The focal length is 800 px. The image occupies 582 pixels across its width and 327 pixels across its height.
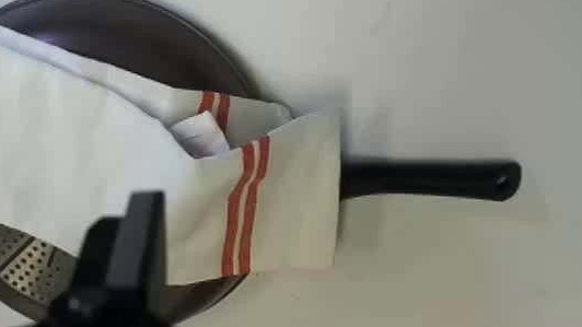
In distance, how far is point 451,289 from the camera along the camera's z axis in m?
0.710

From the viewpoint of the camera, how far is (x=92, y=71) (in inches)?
23.19

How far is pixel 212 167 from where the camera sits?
53.8 centimetres

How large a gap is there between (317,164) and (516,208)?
0.597ft

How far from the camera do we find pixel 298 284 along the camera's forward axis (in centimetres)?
71.5

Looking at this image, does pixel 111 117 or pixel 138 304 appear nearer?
pixel 138 304

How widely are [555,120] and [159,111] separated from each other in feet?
1.017

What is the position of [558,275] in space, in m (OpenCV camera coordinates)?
(0.224, 0.094, 0.700)

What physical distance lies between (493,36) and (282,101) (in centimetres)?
17.0

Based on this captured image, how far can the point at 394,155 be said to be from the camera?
0.663 meters

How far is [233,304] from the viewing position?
728 millimetres

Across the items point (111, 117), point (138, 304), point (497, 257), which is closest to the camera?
point (138, 304)

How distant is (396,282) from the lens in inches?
27.92

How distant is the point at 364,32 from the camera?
0.627 m

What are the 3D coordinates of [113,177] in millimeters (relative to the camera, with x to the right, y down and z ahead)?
(-133, 11, 592)

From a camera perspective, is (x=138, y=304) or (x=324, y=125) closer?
(x=138, y=304)

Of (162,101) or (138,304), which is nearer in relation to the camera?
(138,304)

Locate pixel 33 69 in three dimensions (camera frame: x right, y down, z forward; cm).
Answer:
(-19.2, -7.0, 58.1)

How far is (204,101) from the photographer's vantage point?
1.936ft

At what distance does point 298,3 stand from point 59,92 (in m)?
0.196

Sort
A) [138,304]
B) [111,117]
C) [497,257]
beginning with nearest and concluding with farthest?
[138,304] → [111,117] → [497,257]

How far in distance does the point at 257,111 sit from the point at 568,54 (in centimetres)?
24.2

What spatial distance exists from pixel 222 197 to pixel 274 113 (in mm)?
97
